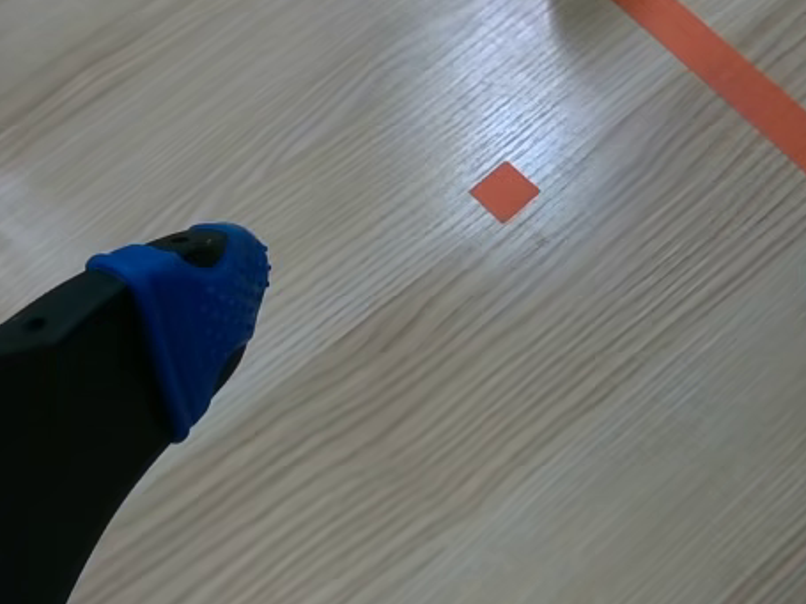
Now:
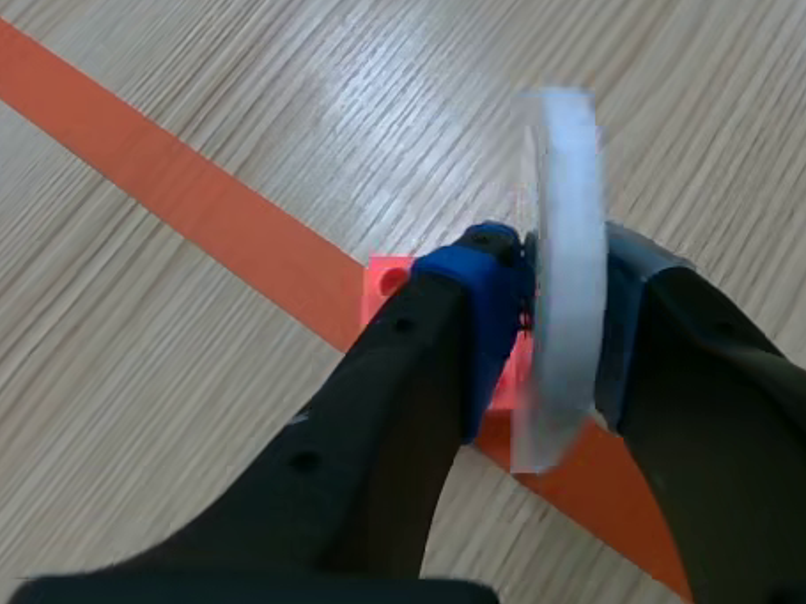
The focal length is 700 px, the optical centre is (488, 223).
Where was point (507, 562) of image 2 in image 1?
[571, 9]
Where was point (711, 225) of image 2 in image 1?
out of view
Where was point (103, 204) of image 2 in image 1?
out of view
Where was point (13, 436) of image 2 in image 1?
out of view
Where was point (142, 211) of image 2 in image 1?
out of view
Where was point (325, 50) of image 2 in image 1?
out of view
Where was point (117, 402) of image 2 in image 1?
out of view
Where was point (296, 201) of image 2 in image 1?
out of view
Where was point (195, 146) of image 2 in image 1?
out of view
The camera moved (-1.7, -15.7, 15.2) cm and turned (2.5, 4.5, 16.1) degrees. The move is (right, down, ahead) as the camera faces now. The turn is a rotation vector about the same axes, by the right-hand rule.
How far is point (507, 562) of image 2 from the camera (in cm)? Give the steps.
Match in image 1: (571, 9)
Lens distortion: small
Without the rotation = (571, 9) rotated by (-2.5, -4.5, -16.1) degrees = (458, 35)
Parallax in y = 35 - 562 = -527 px
Pixels from centre = 35 - 223 = -188 px
Depth = (focal length · move down - pixels from centre · move ahead) / parallax = (700 · (-15.7) - (-188) · 15.2) / (-527) = (-10990 - (-2857.6)) / (-527) = -8132.4 / (-527) = 15.4 cm
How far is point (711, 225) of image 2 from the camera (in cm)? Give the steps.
Match in image 1: out of view, so can't triangulate
Depth by eye ≈ 17.2 cm
